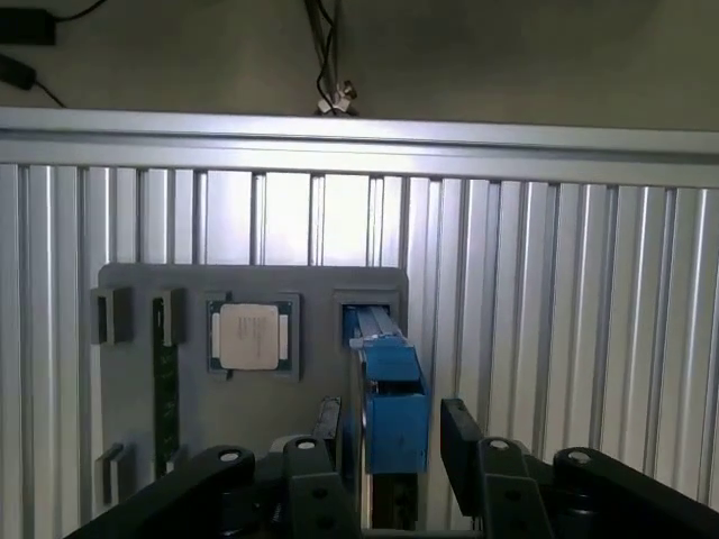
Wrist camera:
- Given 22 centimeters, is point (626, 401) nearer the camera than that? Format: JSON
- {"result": false}
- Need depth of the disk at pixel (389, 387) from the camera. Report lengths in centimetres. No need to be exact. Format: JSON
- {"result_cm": 15}
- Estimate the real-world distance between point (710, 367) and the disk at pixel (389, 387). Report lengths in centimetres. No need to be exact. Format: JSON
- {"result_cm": 29}
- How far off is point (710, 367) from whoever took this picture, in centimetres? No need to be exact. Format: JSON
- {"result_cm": 30}
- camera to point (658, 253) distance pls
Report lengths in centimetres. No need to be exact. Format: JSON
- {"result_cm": 30}
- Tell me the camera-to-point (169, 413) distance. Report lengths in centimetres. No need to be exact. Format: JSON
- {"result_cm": 29}
